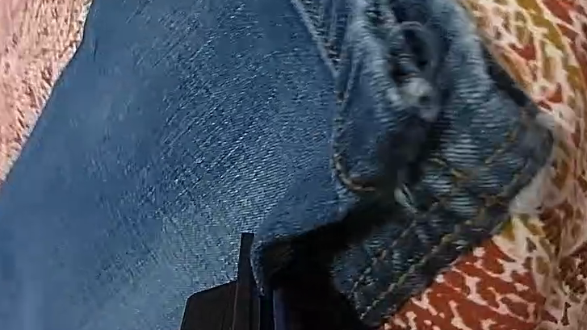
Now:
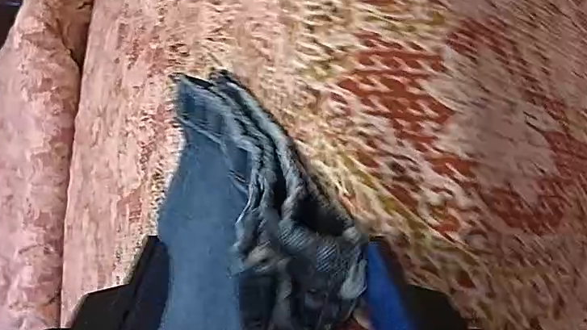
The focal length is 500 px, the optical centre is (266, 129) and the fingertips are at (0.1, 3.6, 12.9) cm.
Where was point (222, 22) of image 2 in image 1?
out of view
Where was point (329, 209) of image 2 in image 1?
[487, 57]
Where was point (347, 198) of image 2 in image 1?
[517, 51]
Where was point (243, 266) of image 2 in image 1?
[395, 99]
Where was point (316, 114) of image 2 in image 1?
out of view
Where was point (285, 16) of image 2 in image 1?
out of view
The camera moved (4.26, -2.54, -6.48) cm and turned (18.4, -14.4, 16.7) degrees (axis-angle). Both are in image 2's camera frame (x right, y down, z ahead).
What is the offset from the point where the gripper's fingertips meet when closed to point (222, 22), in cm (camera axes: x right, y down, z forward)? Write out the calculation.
In image 1: out of view, so can't triangulate
Estimated depth ~ 24.7 cm
Right of the camera = (x - centre x) * depth / focal length = (222 - 266) * 24.7 / 500 = -2.2 cm
Down from the camera = (y - centre y) * depth / focal length = (22 - 129) * 24.7 / 500 = -5.3 cm
From the fingertips = (right, down, depth) - fingertips = (-2.2, -5.3, 24.7) - (0.1, 3.6, 12.9) = (-2.3, -8.9, 11.8) cm
Between the fingers? no
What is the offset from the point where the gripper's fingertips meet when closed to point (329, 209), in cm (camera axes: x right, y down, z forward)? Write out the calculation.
In image 1: (487, 57)
Lens distortion: large, but it has little effect on this depth
With the camera's turn undone = (487, 57) rotated by (-18.4, 14.4, -16.7) degrees = (641, 129)
Parallax in x = 641 - 329 = 312 px
Pixels from centre = 641 - 266 = 375 px
Depth = (focal length * move right - pixels from centre * move ahead) / parallax = (500 * 4.26 - 375 * (-6.48)) / 312 = (2130 - (-2430)) / 312 = 4560 / 312 = 14.6 cm
Right of the camera = (x - centre x) * depth / focal length = (329 - 266) * 14.6 / 500 = 1.8 cm
Down from the camera = (y - centre y) * depth / focal length = (209 - 129) * 14.6 / 500 = 2.3 cm
From the fingertips = (right, down, depth) - fingertips = (1.8, 2.3, 14.6) - (0.1, 3.6, 12.9) = (1.7, -1.3, 1.7) cm
Between the fingers? no
